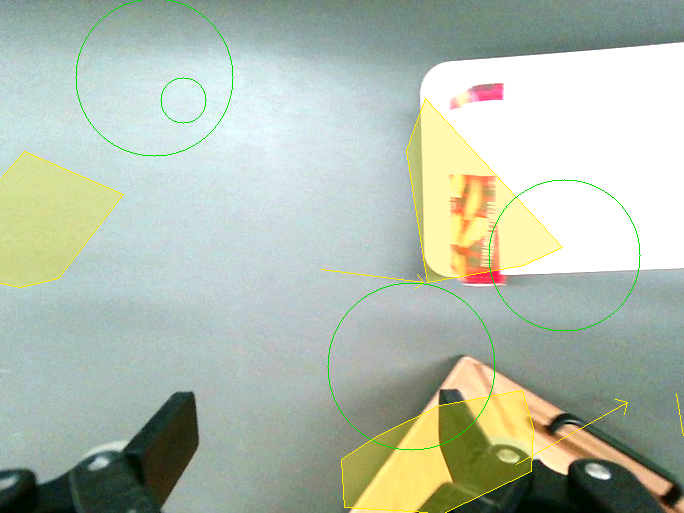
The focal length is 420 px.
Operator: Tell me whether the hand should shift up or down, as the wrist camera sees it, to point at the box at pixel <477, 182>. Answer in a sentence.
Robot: The gripper, to aim squarely at the box at pixel <477, 182>, must move in the image up.
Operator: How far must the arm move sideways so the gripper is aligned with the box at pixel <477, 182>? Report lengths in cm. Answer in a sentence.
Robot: Relative to the jaws, the side-to-side position of the box at pixel <477, 182> is 15.6 cm to the right.
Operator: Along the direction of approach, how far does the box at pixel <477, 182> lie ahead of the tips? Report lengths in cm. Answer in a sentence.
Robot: The fingertips would draw even with the box at pixel <477, 182> after a forward move of 29.9 cm.
